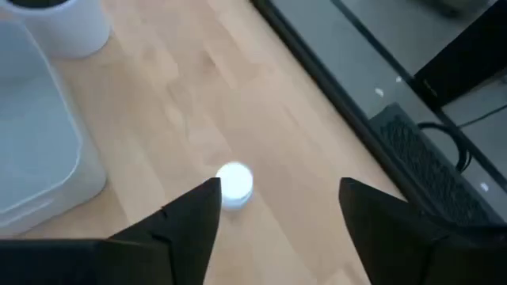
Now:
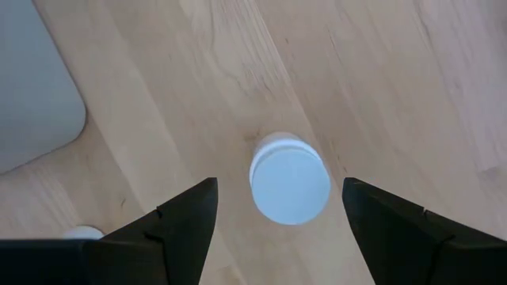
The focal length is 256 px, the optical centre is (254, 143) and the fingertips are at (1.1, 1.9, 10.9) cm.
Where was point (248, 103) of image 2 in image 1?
[209, 163]
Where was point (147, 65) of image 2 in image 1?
[149, 148]
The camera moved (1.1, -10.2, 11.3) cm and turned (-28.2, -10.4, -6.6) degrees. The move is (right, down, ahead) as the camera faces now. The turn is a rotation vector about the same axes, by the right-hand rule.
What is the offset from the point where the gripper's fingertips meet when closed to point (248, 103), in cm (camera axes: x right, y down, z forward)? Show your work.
In image 1: (209, 163)
Lens distortion: small
Without the rotation = (209, 163) rotated by (28.2, 10.4, 6.6) degrees = (261, 28)
Disparity in y = 28 - 103 = -75 px
Pixels from centre = 28 - 143 = -115 px
Depth = (focal length * move down - pixels from centre * move ahead) / disparity = (256 * (-10.2) - (-115) * 11.3) / (-75) = (-2611.2 - (-1299.5)) / (-75) = -1311.7 / (-75) = 17.5 cm
Right of the camera = (x - centre x) * depth / focal length = (248 - 254) * 17.5 / 256 = -0.4 cm
Down from the camera = (y - centre y) * depth / focal length = (103 - 143) * 17.5 / 256 = -2.7 cm
Offset = (right, down, depth) - fingertips = (-0.4, -2.7, 17.5) - (1.1, 1.9, 10.9) = (-1.5, -4.6, 6.6) cm
If I closed now, would that point be between the fingertips? no
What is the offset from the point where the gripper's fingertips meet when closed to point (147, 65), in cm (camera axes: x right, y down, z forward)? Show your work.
In image 1: (149, 148)
Lens distortion: small
Without the rotation = (149, 148) rotated by (28.2, 10.4, 6.6) degrees = (199, 5)
Disparity in y = 5 - 65 = -60 px
Pixels from centre = 5 - 143 = -138 px
Depth = (focal length * move down - pixels from centre * move ahead) / disparity = (256 * (-10.2) - (-138) * 11.3) / (-60) = (-2611.2 - (-1559.4)) / (-60) = -1051.8 / (-60) = 17.5 cm
Right of the camera = (x - centre x) * depth / focal length = (147 - 254) * 17.5 / 256 = -7.3 cm
Down from the camera = (y - centre y) * depth / focal length = (65 - 143) * 17.5 / 256 = -5.3 cm
Offset = (right, down, depth) - fingertips = (-7.3, -5.3, 17.5) - (1.1, 1.9, 10.9) = (-8.4, -7.2, 6.6) cm
If I closed now, would that point be between the fingertips? no
